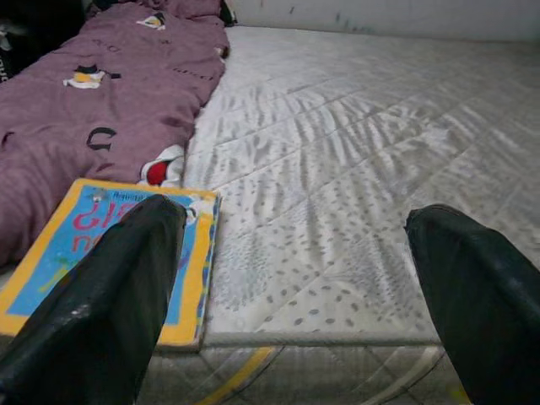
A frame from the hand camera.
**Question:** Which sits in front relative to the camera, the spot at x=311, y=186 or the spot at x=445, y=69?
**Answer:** the spot at x=311, y=186

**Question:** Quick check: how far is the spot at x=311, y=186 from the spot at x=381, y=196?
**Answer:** around 96mm

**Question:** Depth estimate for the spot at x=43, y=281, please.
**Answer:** around 298mm

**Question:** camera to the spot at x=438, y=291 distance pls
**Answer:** around 87mm

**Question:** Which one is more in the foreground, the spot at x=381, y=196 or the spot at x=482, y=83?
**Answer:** the spot at x=381, y=196

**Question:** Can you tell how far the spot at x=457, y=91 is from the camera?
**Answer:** around 865mm

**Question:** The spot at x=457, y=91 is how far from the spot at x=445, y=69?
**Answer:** around 221mm

